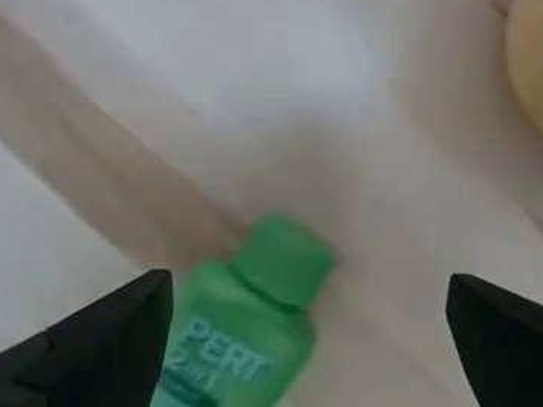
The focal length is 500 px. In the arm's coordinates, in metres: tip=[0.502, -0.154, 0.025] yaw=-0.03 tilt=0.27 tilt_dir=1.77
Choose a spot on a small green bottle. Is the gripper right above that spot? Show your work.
Small green bottle: at (235, 343)
Going straight down, the gripper lands at: (311, 277)
Gap right in the image: about -0.018 m
Gap up in the image: about -0.015 m
Image right, in the arm's axes = (cos(yaw), sin(yaw)) = (cos(-0.03), sin(-0.03)) = (1.000, -0.030)
Image up, in the arm's axes = (-sin(yaw), cos(yaw)) = (0.030, 1.000)
Move = gap right * image right + gap up * image up = -0.018 * (1.000, -0.030) + (-0.015) * (0.030, 1.000) = (-0.018, -0.014) m
New position = tip + move = (0.502, -0.154) + (-0.018, -0.014) = (0.484, -0.168) m
Distance to move = sqrt((-0.018)^2 + (-0.014)^2) = 0.023 m
Lined up (within 0.02 m)? 0.023 >= 0.02, so no
